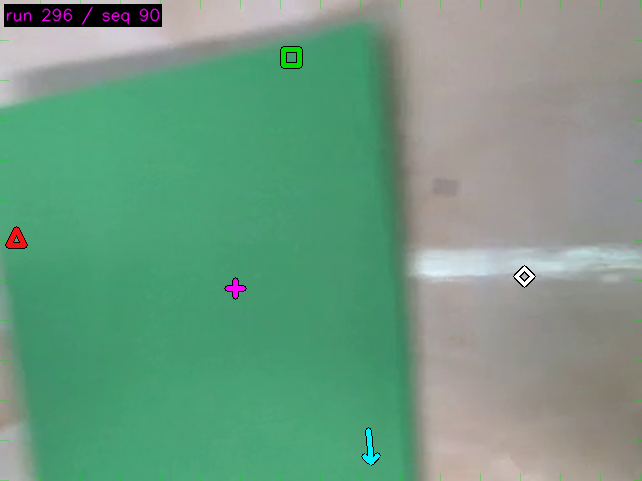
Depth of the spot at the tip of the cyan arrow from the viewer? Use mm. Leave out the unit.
126
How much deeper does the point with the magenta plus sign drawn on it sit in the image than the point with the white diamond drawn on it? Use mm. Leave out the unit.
29
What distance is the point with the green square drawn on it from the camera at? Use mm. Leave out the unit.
131
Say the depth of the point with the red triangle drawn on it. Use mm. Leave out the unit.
175
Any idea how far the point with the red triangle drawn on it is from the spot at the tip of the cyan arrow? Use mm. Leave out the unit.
101
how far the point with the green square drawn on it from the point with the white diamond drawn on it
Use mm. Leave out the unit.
54
